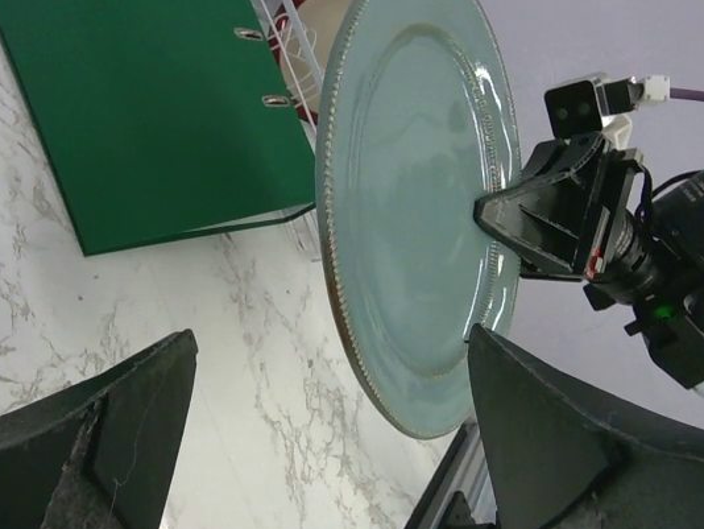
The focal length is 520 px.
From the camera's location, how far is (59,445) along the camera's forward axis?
0.248 feet

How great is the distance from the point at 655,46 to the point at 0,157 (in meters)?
0.820

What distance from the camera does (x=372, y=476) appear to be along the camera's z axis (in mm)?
585

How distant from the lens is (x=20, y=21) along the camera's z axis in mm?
382

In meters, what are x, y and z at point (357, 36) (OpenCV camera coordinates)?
(0.002, -0.078, 0.177)

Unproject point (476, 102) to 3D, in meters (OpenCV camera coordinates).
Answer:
(0.069, -0.090, 0.292)

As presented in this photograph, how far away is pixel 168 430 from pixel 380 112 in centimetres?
14.7

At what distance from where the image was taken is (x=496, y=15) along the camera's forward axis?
2.719ft

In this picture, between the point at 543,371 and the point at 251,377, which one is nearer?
the point at 543,371

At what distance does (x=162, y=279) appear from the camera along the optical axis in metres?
0.427

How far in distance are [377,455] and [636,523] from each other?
0.582m

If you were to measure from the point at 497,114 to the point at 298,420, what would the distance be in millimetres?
346

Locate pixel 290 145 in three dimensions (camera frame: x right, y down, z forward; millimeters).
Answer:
(-66, -127, 554)

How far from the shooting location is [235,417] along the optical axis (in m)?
0.439

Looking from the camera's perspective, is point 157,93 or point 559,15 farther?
point 559,15

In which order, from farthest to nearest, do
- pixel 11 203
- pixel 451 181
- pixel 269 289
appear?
pixel 269 289
pixel 11 203
pixel 451 181

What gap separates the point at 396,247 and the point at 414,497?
1.717 feet

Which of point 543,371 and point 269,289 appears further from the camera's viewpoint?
point 269,289

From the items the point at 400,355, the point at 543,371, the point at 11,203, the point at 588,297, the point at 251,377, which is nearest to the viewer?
the point at 543,371

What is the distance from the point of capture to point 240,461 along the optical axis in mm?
428

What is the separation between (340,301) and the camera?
169 mm

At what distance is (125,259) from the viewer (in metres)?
0.401

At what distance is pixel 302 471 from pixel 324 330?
0.171 m
